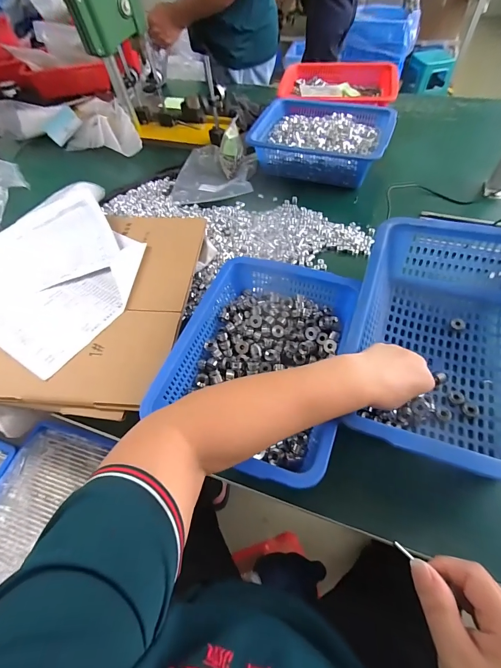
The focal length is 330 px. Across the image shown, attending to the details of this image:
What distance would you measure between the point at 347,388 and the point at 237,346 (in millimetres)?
205

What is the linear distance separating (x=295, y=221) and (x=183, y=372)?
1.412 feet

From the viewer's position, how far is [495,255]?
1.628 ft

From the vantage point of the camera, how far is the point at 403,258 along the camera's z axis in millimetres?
550

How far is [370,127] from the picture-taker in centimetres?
80.5

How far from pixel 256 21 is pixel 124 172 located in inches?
25.11

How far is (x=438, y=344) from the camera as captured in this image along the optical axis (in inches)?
20.68

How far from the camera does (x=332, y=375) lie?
33.9 centimetres

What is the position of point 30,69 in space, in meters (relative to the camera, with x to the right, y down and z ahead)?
(-0.723, -0.869, 1.074)

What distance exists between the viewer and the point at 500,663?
0.711ft

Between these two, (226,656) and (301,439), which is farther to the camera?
(301,439)

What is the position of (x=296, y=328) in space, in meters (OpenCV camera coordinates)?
(0.072, -0.008, 0.508)

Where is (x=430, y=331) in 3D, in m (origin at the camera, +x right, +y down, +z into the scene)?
(0.297, -0.004, 0.538)

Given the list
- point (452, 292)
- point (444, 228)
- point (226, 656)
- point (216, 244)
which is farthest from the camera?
point (216, 244)

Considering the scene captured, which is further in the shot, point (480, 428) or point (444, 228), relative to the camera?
point (444, 228)

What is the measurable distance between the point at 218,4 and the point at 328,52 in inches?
34.81

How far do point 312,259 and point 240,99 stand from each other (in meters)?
0.674

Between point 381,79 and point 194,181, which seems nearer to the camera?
point 194,181

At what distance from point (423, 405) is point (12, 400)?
0.563 meters

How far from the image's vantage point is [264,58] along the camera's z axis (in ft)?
3.702

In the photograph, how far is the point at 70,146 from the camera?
3.245 feet

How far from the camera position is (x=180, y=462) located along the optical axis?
261 mm

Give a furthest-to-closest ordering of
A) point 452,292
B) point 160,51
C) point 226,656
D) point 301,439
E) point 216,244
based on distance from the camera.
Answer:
point 160,51 → point 216,244 → point 452,292 → point 301,439 → point 226,656
